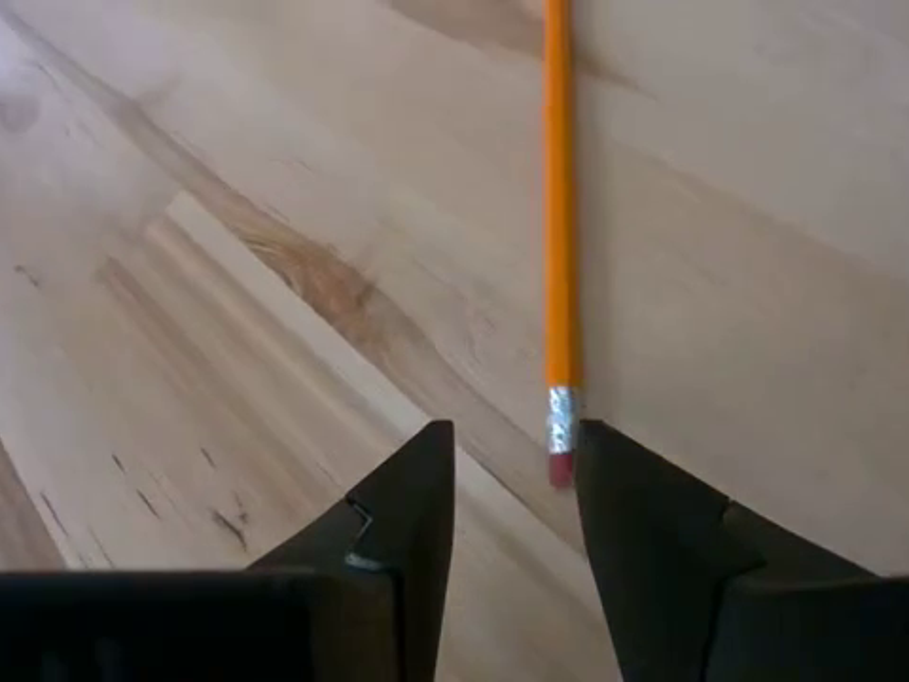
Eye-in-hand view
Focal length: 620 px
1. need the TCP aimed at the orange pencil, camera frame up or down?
up
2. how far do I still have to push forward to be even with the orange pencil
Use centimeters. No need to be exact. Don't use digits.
six centimetres
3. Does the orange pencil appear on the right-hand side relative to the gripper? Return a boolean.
true
